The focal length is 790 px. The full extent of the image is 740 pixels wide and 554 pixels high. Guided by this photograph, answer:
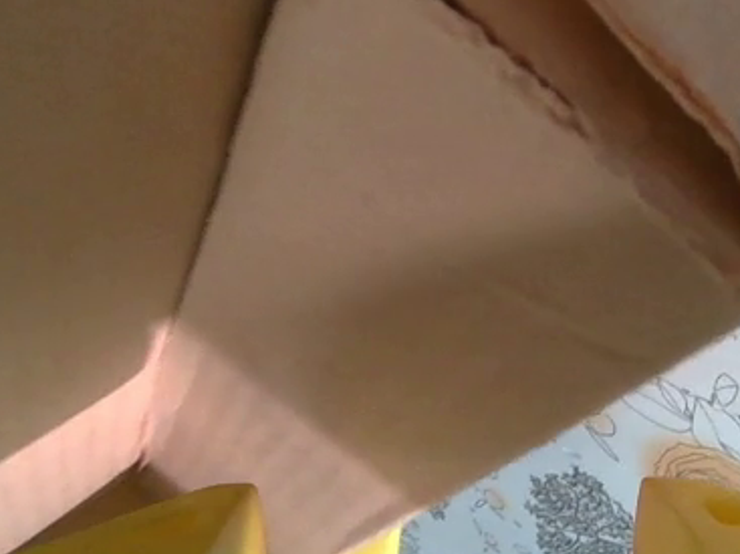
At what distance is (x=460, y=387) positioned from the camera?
0.069m

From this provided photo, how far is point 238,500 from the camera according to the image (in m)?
0.089

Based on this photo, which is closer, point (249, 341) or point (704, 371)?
point (249, 341)

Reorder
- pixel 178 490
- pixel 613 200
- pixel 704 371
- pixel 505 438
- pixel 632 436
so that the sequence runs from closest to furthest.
pixel 613 200, pixel 505 438, pixel 178 490, pixel 704 371, pixel 632 436

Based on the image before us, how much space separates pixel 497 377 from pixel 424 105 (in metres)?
0.025

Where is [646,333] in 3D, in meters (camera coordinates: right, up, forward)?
(0.018, -0.004, 0.051)

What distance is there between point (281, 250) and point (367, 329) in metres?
0.011

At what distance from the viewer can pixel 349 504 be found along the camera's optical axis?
0.335ft

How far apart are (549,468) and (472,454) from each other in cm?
19.3

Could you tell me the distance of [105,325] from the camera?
0.295ft

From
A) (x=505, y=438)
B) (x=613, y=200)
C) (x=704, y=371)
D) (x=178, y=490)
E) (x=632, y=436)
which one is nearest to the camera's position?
(x=613, y=200)

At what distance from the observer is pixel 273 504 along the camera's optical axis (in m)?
0.119

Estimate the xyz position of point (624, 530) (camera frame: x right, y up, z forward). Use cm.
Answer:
(7.9, -7.9, 24.4)

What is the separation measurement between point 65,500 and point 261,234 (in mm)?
87

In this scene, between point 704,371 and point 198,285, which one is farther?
point 704,371

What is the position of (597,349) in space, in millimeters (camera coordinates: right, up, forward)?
(16, -5, 56)

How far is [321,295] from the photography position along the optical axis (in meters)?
0.074

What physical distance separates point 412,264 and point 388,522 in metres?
0.048

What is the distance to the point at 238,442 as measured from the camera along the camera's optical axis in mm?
111

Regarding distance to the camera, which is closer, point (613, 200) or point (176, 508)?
point (613, 200)

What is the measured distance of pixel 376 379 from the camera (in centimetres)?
7.7

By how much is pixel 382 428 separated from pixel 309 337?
0.041 ft

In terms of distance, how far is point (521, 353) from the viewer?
61mm
